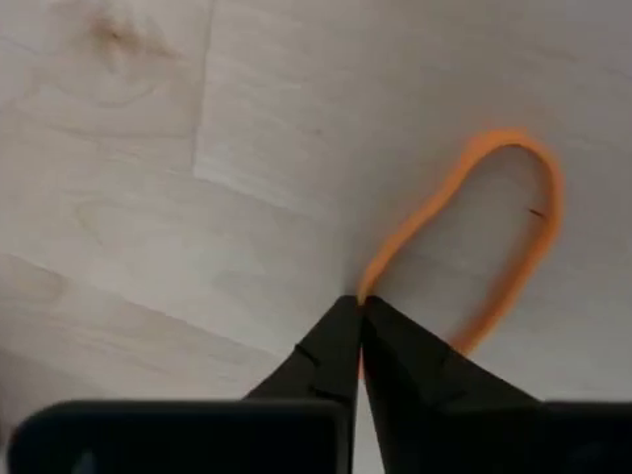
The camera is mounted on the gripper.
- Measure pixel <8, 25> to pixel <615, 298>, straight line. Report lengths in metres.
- Approx. 0.135 metres.
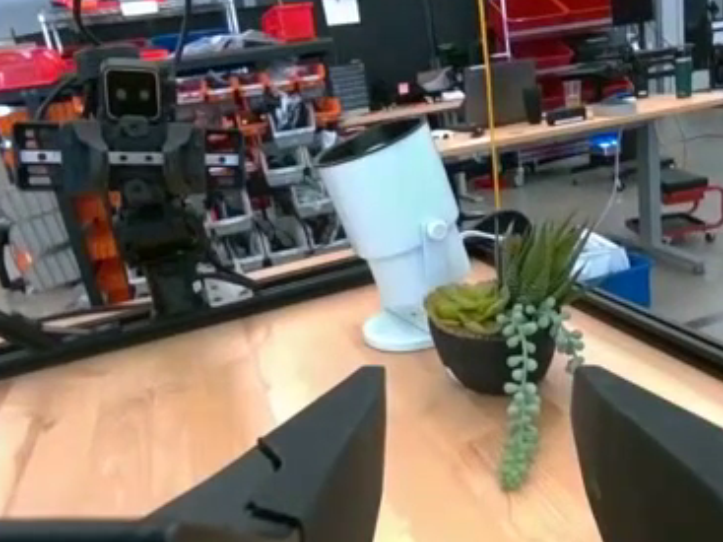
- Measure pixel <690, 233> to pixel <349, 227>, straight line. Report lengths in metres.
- Approx. 3.134 metres.
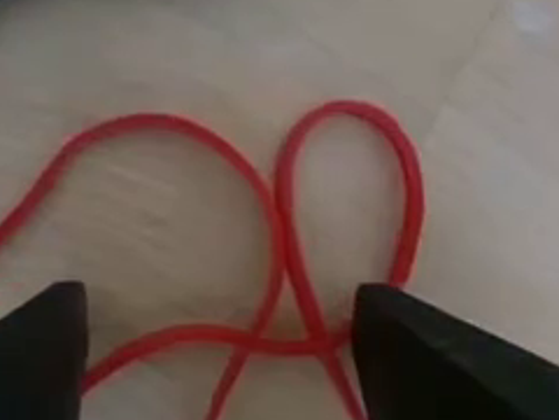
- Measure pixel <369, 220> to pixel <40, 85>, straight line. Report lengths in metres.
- Approx. 0.046 metres.
